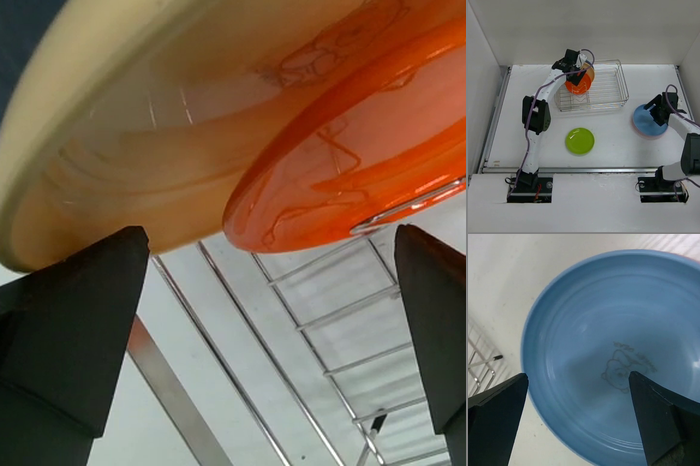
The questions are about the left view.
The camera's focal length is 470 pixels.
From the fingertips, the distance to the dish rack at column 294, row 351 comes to 6.5 inches.
